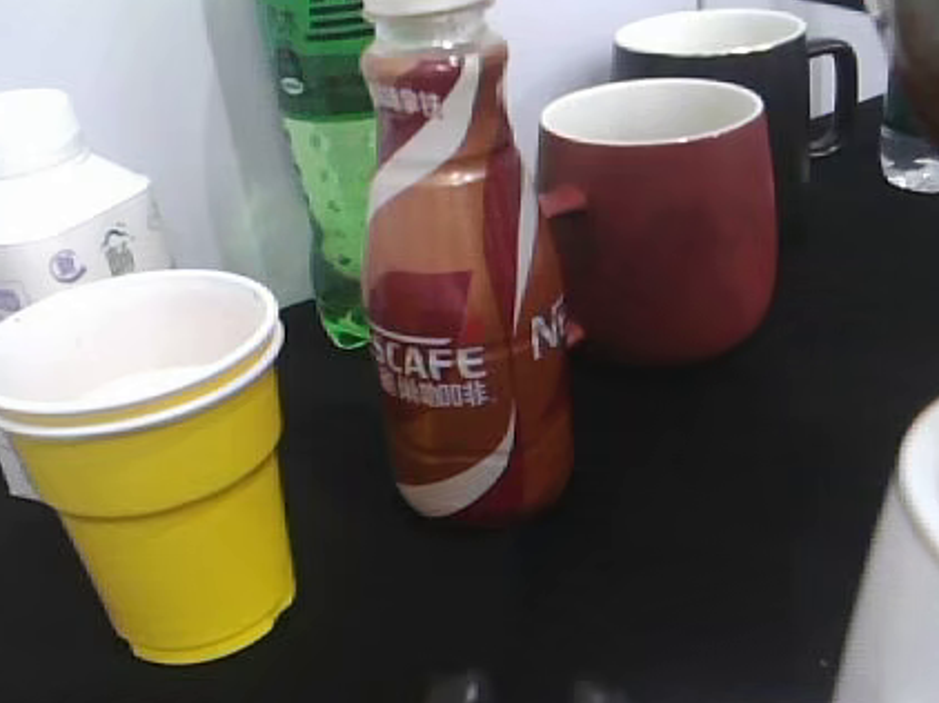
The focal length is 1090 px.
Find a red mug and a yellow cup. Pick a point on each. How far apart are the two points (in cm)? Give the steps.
Red mug: pixel (661, 214), depth ≈ 35.3 cm
Yellow cup: pixel (159, 468), depth ≈ 24.1 cm
Difference across the image ≈ 15.0 cm
Depth difference = 35.3 - 24.1 = 11.2 cm
Total distance = sqrt(difference across the image^2 + depth difference^2) = sqrt(15.0^2 + 11.2^2) = 18.7 cm
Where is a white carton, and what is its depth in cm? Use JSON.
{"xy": [23, 214], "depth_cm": 29.7}
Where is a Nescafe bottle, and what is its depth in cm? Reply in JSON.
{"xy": [457, 283], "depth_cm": 27.6}
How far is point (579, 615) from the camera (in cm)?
27.5
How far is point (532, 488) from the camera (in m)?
0.305
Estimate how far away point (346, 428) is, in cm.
36.6
